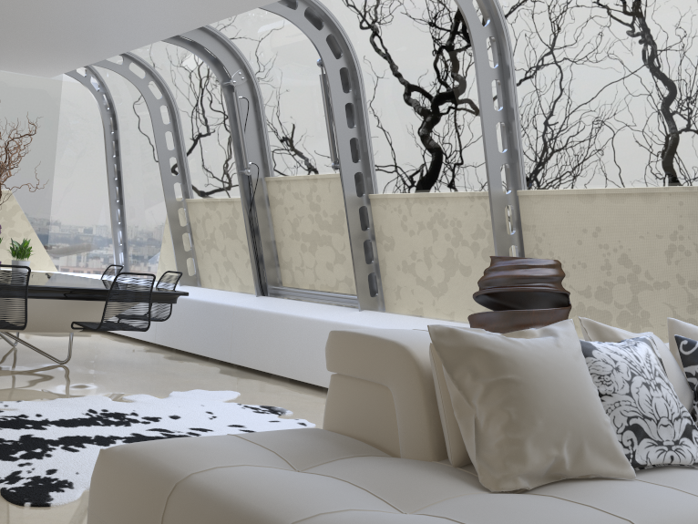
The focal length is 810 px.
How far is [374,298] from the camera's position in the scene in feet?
23.4

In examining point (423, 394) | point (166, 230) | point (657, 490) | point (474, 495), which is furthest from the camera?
point (166, 230)

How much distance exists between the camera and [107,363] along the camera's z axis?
7.61 meters

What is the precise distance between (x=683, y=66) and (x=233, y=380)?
174 inches

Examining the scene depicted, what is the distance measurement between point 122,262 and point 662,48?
7.86 meters

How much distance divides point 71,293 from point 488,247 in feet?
10.8

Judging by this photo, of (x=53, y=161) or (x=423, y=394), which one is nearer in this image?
(x=423, y=394)

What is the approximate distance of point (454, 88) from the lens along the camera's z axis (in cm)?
612

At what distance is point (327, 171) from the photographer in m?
7.41

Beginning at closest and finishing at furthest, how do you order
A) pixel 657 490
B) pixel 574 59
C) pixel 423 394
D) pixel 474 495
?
pixel 474 495 → pixel 657 490 → pixel 423 394 → pixel 574 59

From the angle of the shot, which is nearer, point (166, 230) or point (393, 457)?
point (393, 457)

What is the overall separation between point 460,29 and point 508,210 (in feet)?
4.47

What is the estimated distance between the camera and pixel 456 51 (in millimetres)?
6014

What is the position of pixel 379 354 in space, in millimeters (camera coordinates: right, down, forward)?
(108, 327, 2892)

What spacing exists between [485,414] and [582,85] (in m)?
3.45

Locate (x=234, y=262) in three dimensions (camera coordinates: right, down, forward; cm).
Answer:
(-125, 1, 880)

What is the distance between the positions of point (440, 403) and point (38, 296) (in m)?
4.43

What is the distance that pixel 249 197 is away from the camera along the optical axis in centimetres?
805

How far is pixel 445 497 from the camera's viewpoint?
7.44 ft

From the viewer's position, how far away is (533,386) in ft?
8.23

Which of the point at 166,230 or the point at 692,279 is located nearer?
the point at 692,279

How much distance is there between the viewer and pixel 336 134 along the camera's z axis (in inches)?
266

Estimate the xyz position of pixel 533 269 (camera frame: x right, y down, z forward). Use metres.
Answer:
(1.07, 0.04, 4.76)
